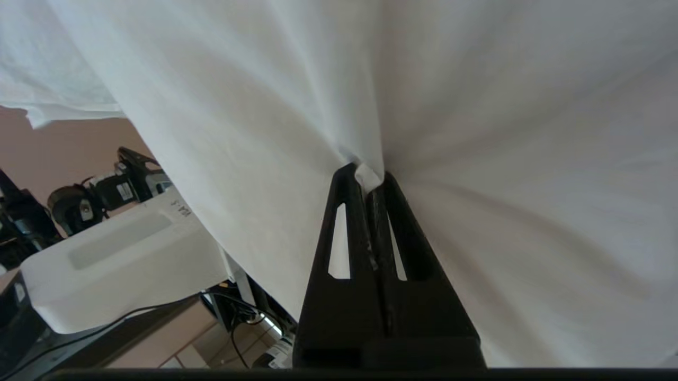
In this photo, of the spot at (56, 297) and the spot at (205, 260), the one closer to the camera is the spot at (56, 297).
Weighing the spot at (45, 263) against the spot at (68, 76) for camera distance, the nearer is the spot at (68, 76).
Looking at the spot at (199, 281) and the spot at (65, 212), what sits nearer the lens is the spot at (199, 281).
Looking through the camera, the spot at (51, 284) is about 17.3 in away.
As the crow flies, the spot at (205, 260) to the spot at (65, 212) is 14.8 in.
